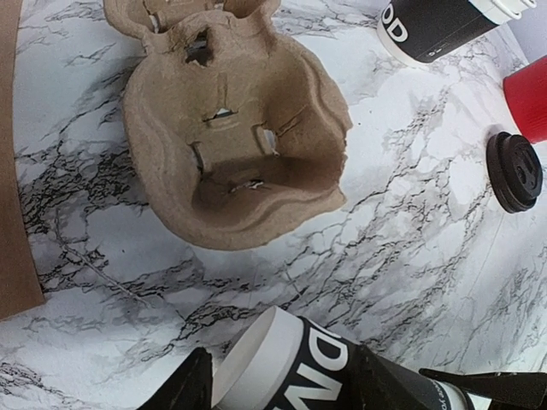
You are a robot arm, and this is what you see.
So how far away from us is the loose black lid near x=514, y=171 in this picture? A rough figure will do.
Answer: 9 inches
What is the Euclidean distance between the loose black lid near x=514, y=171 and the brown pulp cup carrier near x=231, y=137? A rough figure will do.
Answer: 10 inches
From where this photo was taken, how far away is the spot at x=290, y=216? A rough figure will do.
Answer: 5 inches
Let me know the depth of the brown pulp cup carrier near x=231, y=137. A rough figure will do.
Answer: 6 inches
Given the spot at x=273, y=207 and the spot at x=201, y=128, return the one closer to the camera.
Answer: the spot at x=273, y=207
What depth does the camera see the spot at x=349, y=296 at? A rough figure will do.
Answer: 7 inches
